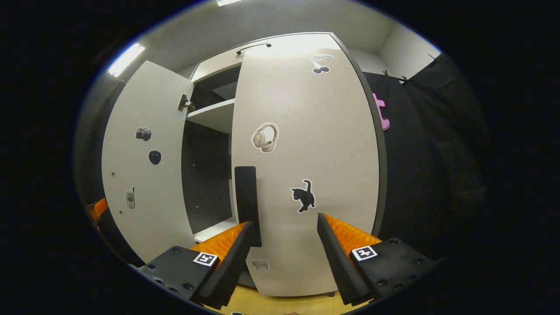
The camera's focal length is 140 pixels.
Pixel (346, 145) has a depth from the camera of 202 mm.
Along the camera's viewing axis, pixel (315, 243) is 195 mm out.
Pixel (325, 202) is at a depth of 201 mm.
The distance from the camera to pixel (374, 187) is 187 mm.
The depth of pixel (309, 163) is 211 mm.
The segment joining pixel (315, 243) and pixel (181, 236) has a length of 404 mm.
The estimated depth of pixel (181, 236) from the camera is 294 mm.
